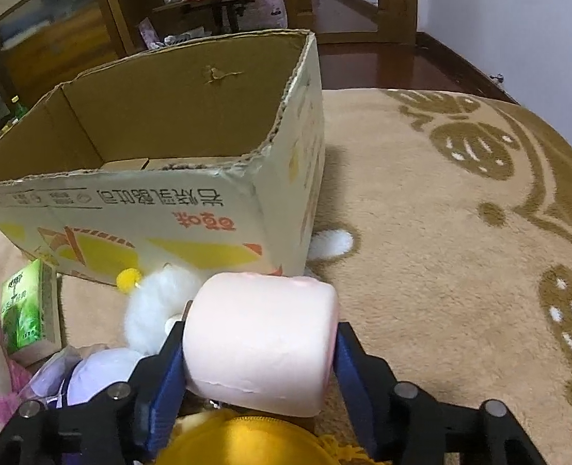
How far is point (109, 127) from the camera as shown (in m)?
0.266

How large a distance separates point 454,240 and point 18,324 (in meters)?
0.309

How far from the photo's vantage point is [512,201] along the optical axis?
211mm

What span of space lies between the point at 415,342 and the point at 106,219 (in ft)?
0.553

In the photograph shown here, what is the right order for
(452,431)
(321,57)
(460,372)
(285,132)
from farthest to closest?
(321,57)
(460,372)
(285,132)
(452,431)

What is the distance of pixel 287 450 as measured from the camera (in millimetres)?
102

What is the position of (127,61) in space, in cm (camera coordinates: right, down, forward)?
(-12.4, -14.0, 20.7)

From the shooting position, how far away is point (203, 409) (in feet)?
0.474

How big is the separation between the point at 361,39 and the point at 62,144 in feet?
6.323

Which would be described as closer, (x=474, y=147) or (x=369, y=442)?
(x=369, y=442)

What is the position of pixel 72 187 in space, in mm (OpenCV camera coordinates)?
(-91, -21, 114)

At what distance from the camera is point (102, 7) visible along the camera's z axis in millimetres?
842

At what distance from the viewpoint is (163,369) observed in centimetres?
8.3

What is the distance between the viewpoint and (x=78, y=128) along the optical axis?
26.4 cm

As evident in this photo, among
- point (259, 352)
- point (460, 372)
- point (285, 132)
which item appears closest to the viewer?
point (259, 352)

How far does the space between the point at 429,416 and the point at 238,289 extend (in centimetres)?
7.4

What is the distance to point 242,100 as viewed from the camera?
22.7 cm

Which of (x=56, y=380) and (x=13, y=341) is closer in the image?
(x=56, y=380)

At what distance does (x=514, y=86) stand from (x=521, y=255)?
133.0 centimetres

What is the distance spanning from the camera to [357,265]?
0.193 meters

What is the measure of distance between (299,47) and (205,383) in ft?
0.647

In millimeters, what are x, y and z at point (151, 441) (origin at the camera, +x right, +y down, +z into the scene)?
(-32, 51, 60)

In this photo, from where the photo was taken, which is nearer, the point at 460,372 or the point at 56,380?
the point at 56,380
